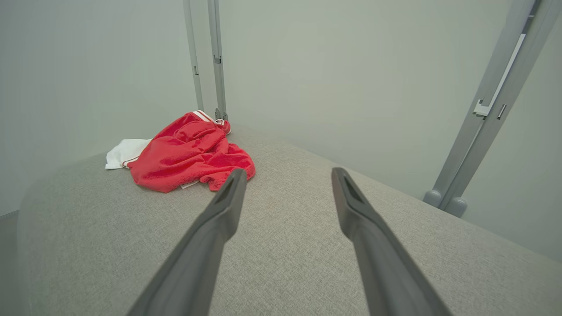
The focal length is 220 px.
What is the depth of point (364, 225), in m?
0.076
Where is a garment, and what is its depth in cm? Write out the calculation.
Pixel: (190, 155)
Endpoints: (149, 188), (227, 140)
Size in the image = sqrt((227 - 149)^2 + (188 - 140)^2) = 92 px
Actual size: about 14.6 cm
Depth = focal length * actual size / size in the image = 220 * 14.6 / 92 = 34.9 cm
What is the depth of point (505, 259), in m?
0.238
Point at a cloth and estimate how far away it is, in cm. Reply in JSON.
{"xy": [125, 152], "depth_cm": 38.4}
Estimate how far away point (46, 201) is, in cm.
29.1
